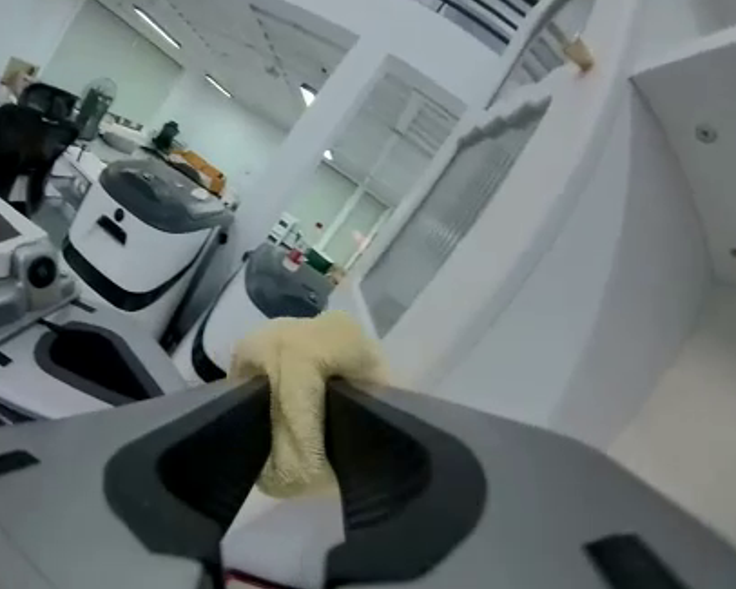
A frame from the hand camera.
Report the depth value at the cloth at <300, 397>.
10.4 centimeters.
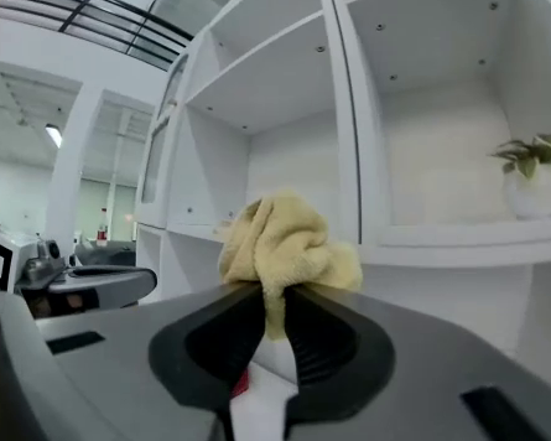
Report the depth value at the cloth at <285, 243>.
11.1 centimeters.
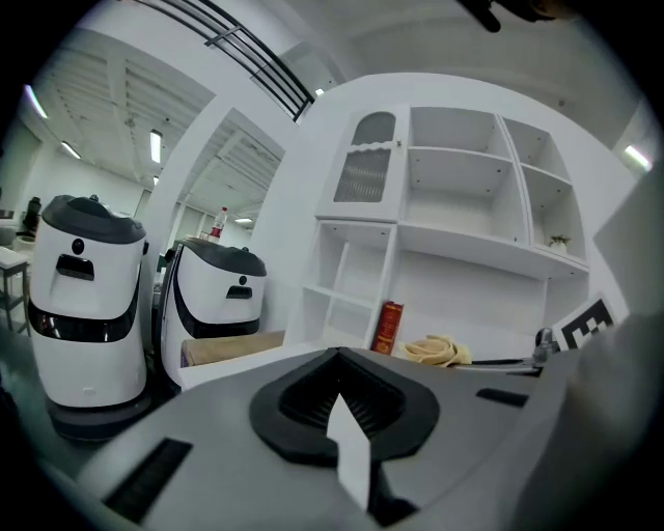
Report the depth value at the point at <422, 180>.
59.1 centimeters.
